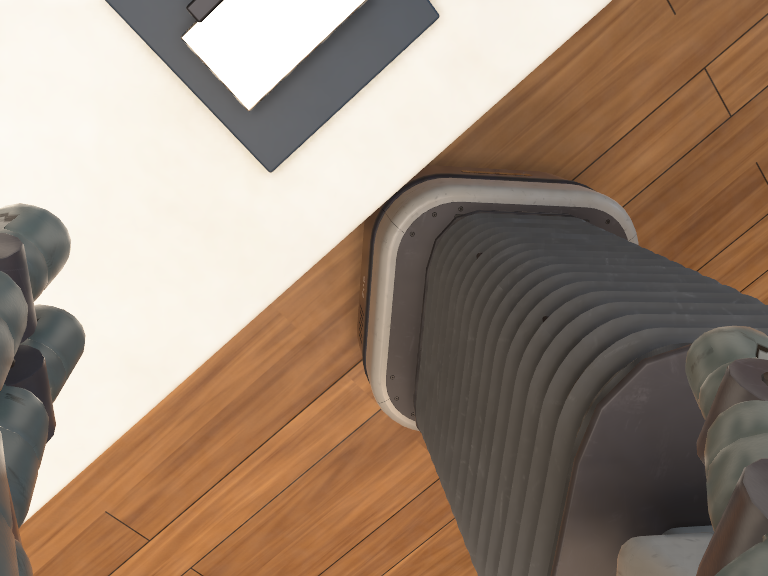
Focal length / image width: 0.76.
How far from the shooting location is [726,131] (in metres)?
1.28

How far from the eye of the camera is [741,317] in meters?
0.56

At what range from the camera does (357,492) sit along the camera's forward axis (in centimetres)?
145.6

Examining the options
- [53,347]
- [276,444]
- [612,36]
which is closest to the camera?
[53,347]

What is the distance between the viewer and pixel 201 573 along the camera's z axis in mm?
1466

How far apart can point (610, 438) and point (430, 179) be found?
65.1 cm

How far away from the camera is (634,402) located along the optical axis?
0.47 meters

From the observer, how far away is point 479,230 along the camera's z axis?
0.90 meters

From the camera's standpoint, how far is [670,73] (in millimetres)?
1212

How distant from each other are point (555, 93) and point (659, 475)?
34.99 inches

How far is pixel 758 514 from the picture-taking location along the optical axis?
74 mm

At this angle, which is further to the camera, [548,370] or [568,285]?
[568,285]

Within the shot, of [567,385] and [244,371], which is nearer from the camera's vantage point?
[567,385]

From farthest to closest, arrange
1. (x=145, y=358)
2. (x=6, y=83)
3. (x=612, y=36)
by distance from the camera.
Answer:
(x=612, y=36)
(x=145, y=358)
(x=6, y=83)

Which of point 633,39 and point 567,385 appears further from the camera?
point 633,39

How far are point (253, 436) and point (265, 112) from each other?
3.536 ft

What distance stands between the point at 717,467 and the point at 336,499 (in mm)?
1457

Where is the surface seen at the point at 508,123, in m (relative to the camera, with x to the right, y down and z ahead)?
(0.252, -0.333, 1.195)

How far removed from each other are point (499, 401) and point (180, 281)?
38.3 cm

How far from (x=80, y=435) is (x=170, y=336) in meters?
0.11

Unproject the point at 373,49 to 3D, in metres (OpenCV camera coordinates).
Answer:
(-0.007, -0.163, 0.402)

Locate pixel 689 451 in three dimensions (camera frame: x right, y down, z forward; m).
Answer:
(0.258, 0.138, 0.497)

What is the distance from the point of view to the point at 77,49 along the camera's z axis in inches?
14.93
